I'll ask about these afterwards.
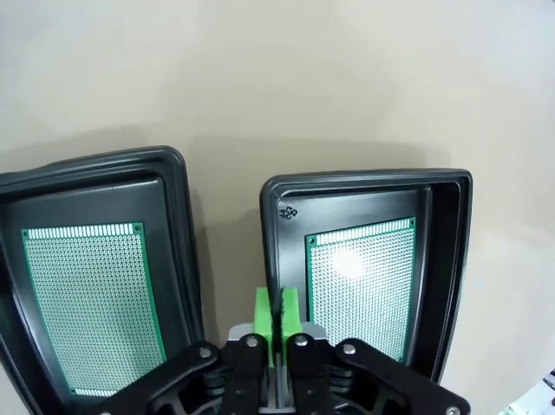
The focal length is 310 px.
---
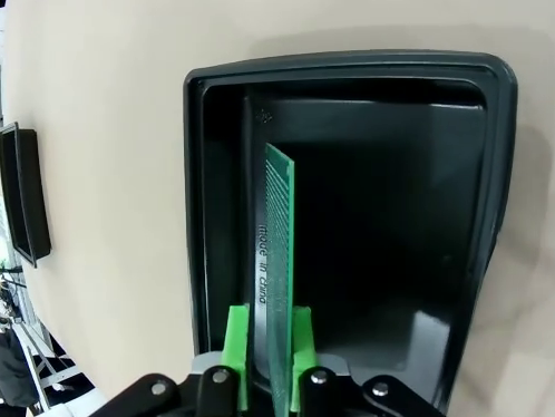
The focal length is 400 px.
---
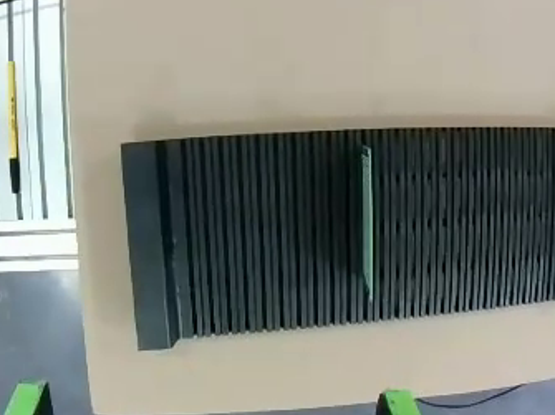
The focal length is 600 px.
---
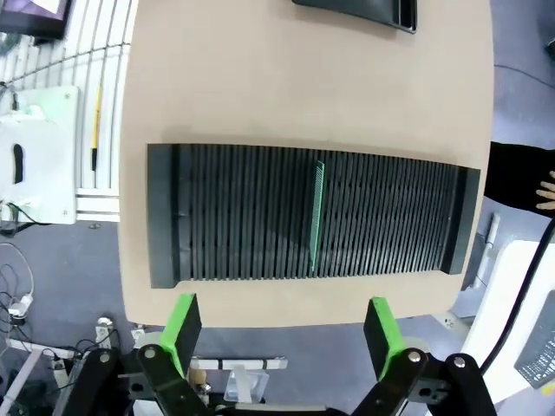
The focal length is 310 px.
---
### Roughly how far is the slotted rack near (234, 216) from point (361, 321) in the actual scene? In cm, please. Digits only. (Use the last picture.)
28.6

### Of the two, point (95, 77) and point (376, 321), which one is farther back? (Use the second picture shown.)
point (95, 77)

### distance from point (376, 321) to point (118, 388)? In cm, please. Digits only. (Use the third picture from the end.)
37.6

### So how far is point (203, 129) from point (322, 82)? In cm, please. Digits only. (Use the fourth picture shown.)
16.9

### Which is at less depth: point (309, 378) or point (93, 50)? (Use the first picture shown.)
point (309, 378)

